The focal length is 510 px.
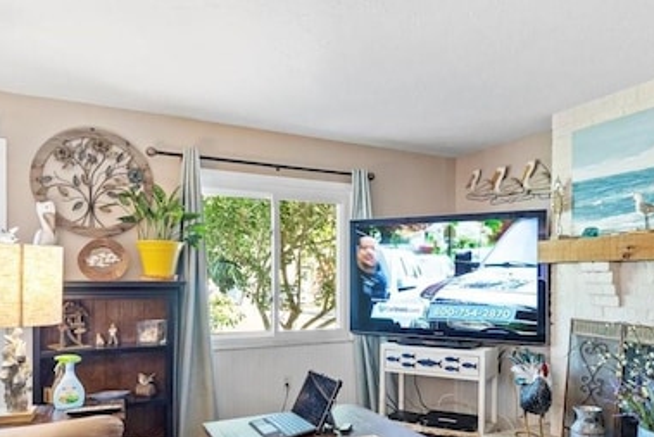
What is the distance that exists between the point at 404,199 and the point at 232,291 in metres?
1.58

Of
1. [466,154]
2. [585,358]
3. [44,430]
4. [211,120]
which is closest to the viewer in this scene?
[44,430]

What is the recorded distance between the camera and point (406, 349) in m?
3.54

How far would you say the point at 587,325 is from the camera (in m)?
2.87

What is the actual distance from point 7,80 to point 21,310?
1444 millimetres

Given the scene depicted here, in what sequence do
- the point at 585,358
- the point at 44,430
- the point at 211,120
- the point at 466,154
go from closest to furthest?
the point at 44,430, the point at 585,358, the point at 211,120, the point at 466,154

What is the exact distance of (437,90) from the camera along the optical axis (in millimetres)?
2915

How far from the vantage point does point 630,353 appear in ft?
8.49

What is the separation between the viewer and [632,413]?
2307mm

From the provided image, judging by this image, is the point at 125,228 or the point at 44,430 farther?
the point at 125,228

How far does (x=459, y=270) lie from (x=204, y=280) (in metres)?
1.69

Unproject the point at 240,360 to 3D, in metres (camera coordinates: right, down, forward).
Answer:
(-0.59, 1.00, 3.59)

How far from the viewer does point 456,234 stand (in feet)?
11.2

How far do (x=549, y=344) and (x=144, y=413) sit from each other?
260 centimetres

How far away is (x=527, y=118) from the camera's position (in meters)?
3.35

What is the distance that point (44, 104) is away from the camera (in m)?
3.20

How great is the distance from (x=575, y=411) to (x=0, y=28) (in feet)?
11.0

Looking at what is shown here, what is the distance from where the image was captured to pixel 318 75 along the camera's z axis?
2.74 m

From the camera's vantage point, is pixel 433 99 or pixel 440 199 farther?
pixel 440 199

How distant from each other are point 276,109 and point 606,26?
1896mm

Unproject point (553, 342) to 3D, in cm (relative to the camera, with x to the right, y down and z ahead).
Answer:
(145, 80, 311)

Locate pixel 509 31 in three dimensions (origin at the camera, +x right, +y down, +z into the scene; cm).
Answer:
(79, -79, 220)

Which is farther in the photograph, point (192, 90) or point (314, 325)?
point (314, 325)
